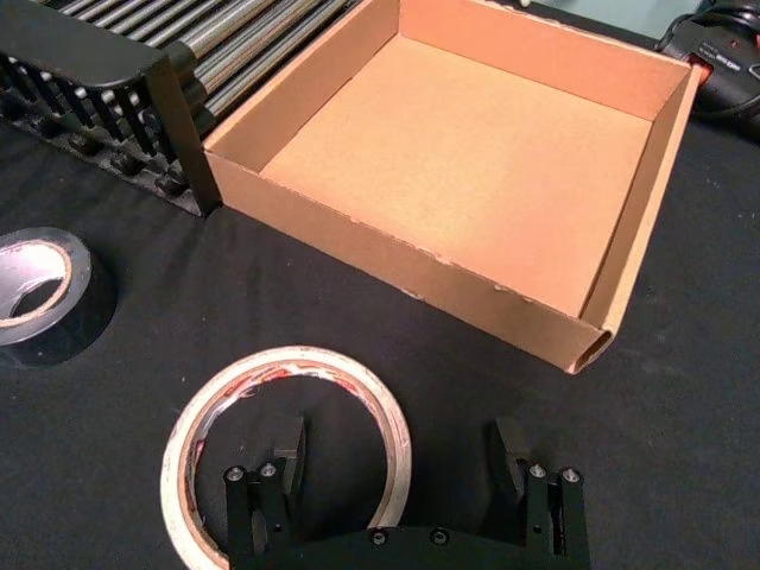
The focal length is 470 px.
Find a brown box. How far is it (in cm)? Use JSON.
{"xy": [470, 149], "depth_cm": 28.1}
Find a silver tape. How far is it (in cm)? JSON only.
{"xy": [43, 325], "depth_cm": 18.7}
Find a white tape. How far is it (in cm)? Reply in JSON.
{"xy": [235, 382], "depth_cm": 19.4}
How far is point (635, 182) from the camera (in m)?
0.259
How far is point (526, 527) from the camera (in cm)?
14.3
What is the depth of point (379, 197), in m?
0.258
